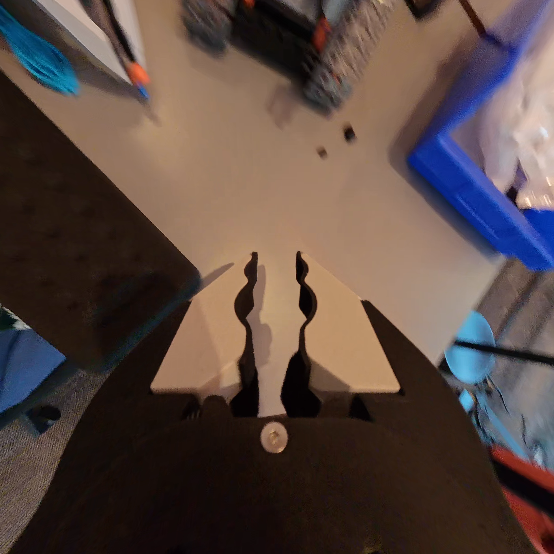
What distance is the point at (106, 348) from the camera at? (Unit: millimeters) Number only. 156
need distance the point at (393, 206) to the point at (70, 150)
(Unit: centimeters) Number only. 28.9
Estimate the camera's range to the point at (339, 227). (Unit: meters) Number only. 0.236
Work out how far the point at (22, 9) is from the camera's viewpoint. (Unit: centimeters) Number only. 17.1
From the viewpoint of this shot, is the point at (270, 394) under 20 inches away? Yep
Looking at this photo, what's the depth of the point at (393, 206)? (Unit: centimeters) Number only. 25.8
